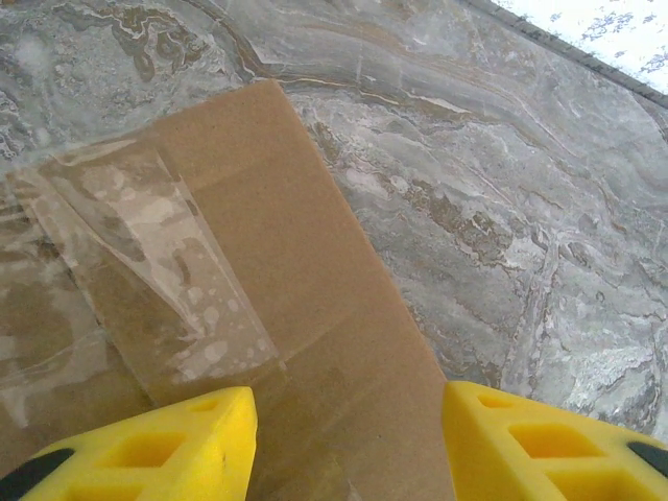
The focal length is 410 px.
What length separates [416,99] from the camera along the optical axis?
0.35m

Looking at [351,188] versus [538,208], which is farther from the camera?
[538,208]

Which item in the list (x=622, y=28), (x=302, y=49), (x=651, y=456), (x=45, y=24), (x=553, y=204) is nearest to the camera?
(x=651, y=456)

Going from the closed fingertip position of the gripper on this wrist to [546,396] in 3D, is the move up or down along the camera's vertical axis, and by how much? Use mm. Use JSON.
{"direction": "down", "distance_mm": 98}

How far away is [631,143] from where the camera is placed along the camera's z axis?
496 mm

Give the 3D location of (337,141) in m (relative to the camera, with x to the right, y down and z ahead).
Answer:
(-0.001, -0.082, 0.308)

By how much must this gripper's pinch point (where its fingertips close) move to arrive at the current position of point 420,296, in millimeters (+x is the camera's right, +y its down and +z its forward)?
(62, 1, 230)

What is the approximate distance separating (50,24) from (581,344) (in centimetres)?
49.5

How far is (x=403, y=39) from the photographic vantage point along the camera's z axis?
35.1 centimetres

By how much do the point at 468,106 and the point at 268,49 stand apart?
18.9cm

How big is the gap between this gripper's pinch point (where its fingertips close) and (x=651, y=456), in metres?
0.06

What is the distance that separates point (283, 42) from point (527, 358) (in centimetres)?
33.4

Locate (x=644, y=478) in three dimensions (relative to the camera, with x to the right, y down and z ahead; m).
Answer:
(0.040, 0.030, 0.053)

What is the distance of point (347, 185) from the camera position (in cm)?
30.6

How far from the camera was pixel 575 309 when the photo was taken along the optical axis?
1.334 ft

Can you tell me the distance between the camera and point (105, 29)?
0.803ft

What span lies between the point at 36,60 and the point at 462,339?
344 millimetres

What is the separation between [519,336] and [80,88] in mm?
379

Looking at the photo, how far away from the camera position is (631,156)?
0.49 meters

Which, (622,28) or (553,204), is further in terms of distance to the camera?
(622,28)

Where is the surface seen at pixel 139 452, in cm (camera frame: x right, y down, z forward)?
(-3.5, 3.5, 7.1)

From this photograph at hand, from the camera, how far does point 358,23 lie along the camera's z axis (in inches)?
13.04

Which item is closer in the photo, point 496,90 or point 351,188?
point 351,188

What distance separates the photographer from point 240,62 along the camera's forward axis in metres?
0.28

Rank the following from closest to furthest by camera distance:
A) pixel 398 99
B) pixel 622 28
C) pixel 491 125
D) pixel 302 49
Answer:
pixel 302 49 < pixel 398 99 < pixel 491 125 < pixel 622 28

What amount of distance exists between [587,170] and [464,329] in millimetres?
252

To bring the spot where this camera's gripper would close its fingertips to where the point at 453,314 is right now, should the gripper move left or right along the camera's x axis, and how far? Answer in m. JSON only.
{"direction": "right", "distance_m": 0.093}
